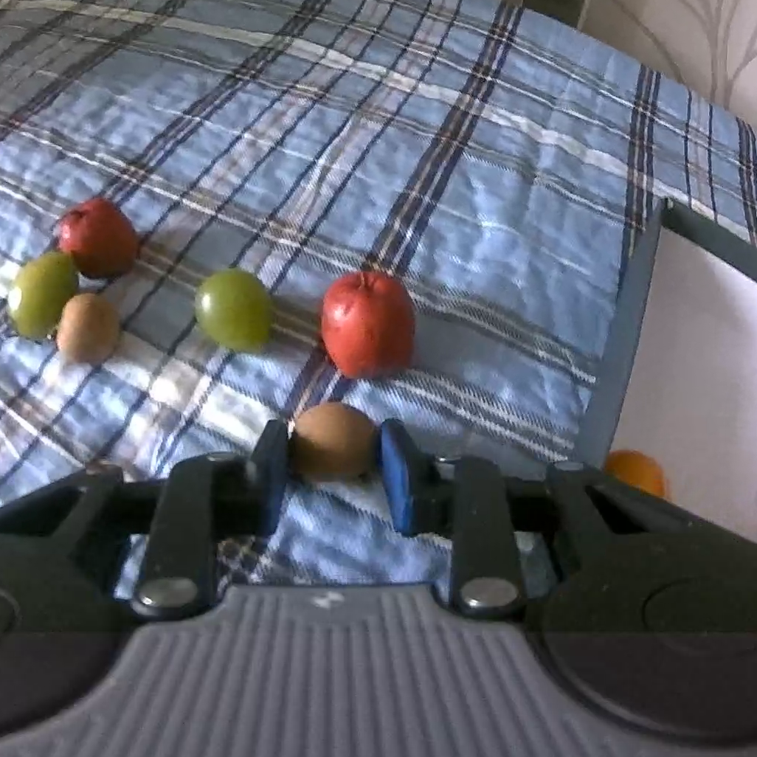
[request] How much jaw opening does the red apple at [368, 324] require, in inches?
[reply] 1.2 inches
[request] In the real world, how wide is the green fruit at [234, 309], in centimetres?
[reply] 2.8 centimetres
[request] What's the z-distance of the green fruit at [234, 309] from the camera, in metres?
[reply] 0.178 metres
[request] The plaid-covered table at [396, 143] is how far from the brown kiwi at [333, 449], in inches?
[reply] 6.9 inches
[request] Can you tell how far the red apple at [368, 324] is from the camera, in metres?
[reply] 0.166 metres
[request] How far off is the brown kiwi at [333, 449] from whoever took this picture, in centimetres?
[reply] 13.5 centimetres
